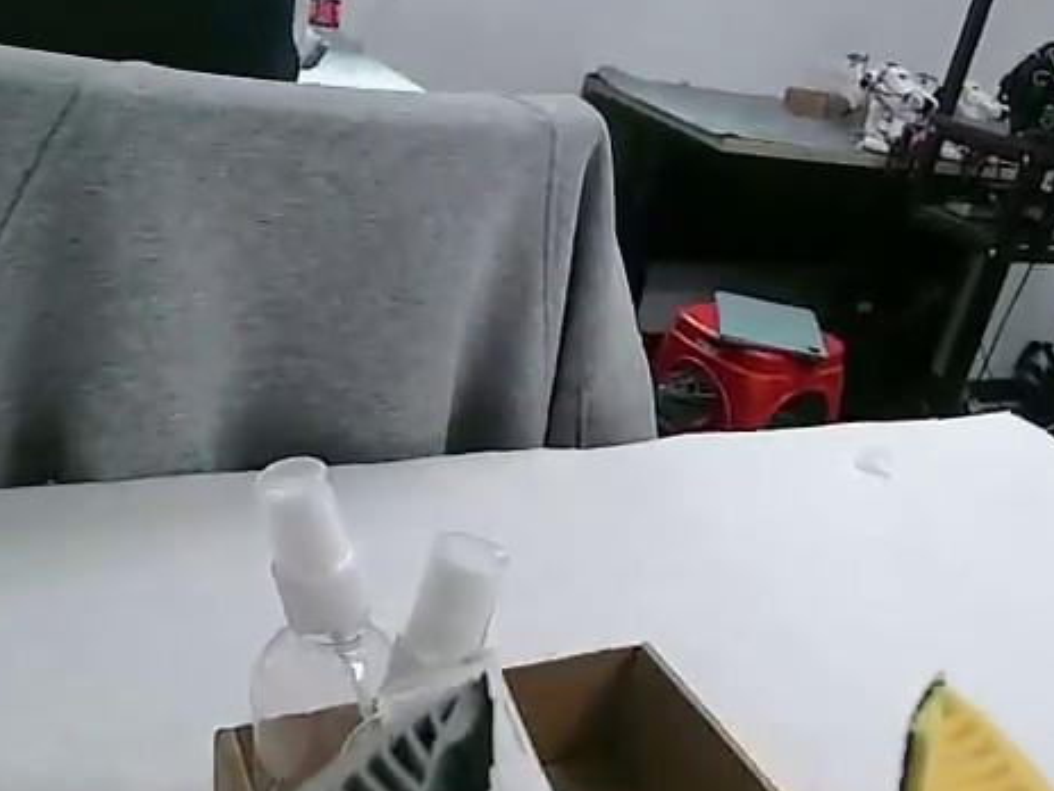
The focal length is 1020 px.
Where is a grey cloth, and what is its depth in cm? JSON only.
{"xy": [191, 257], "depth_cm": 45.7}
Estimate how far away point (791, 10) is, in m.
2.182
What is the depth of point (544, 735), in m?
0.370
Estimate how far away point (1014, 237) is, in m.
1.717
